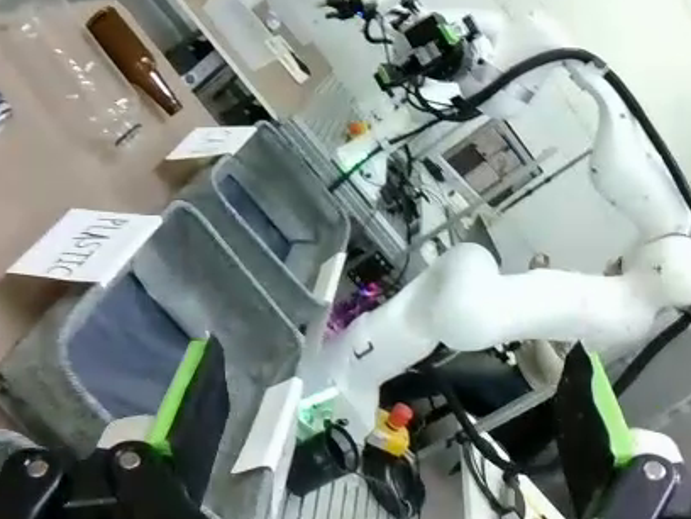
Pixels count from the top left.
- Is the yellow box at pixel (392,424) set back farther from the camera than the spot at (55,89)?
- Yes.
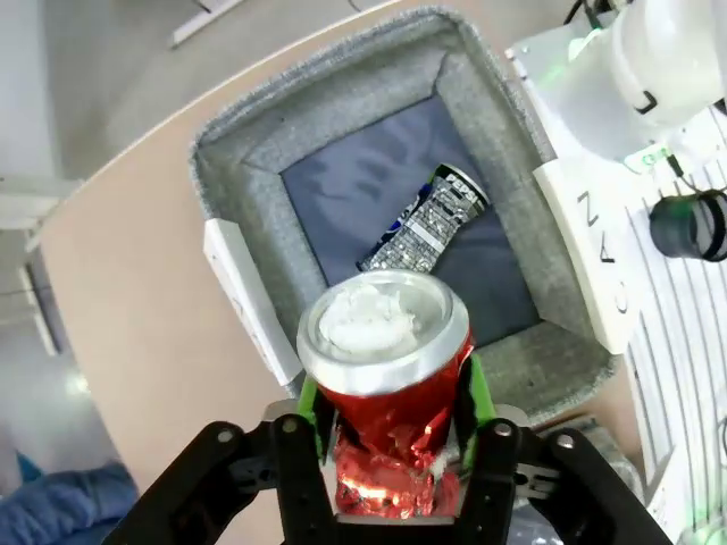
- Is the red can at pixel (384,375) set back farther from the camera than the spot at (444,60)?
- No.
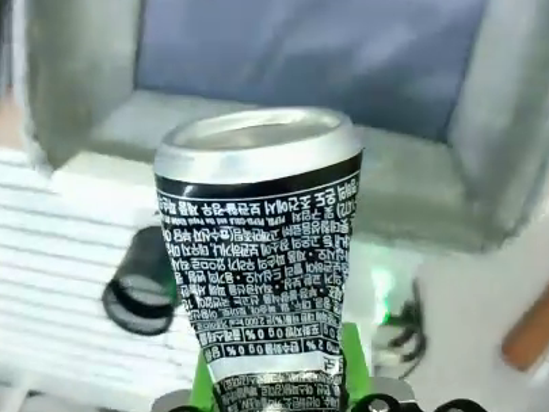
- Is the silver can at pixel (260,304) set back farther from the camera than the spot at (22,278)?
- No.
